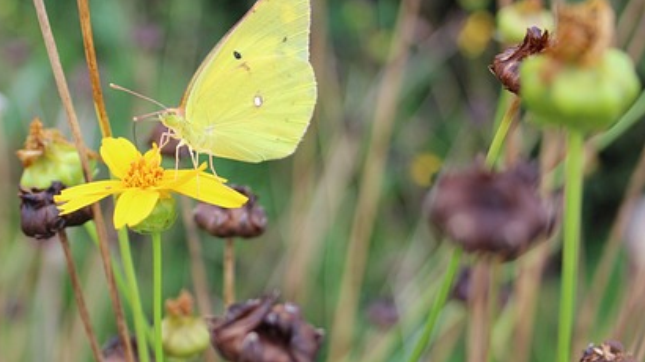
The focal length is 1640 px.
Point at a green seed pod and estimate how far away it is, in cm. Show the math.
Position in the image: (579, 90)
Edges: (519, 90), (641, 87)
Size in pixels = √((641 − 519)² + (90 − 87)²) = 122 px
True size ≈ 1.4 cm
Depth = focal length × true size ÷ size in pixels = 1640 × 1.4 ÷ 122 = 18.8 cm
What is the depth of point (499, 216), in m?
0.190
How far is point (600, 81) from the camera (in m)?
0.195
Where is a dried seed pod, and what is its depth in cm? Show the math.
Position in the image: (491, 210)
Edges: (428, 200), (552, 219)
Size in pixels = √((552 − 428)² + (219 − 200)²) = 125 px
True size ≈ 1.5 cm
Depth = focal length × true size ÷ size in pixels = 1640 × 1.5 ÷ 125 = 19.7 cm
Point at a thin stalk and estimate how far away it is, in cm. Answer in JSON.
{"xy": [63, 95], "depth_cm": 23.9}
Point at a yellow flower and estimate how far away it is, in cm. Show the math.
Position in the image: (143, 184)
Edges: (55, 195), (246, 199)
Size in pixels = √((246 − 55)² + (199 − 195)²) = 191 px
True size ≈ 2.9 cm
Depth = focal length × true size ÷ size in pixels = 1640 × 2.9 ÷ 191 = 24.9 cm
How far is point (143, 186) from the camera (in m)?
0.251
